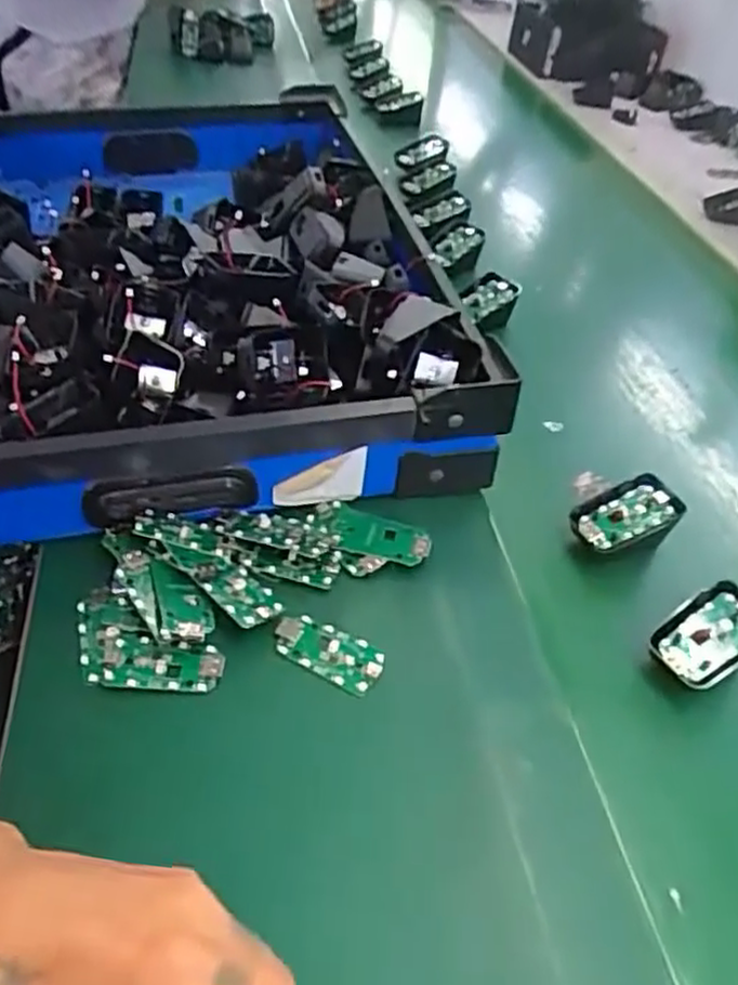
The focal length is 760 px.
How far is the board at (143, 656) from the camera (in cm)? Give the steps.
Edges: (79, 654), (223, 671)
Actual span ≈ 8.0 cm
Apparent span = √((223 − 79)² + (671 − 654)²) = 145 px
Distance from the camera = focal length × actual span ÷ apparent span = 760 × 8.0 ÷ 145 = 41.9 cm
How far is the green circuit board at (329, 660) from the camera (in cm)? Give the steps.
Edges: (277, 623), (379, 678)
Actual span ≈ 6.6 cm
Apparent span = √((379 − 277)² + (678 − 623)²) = 116 px
Distance from the camera = focal length × actual span ÷ apparent span = 760 × 6.6 ÷ 116 = 43.2 cm
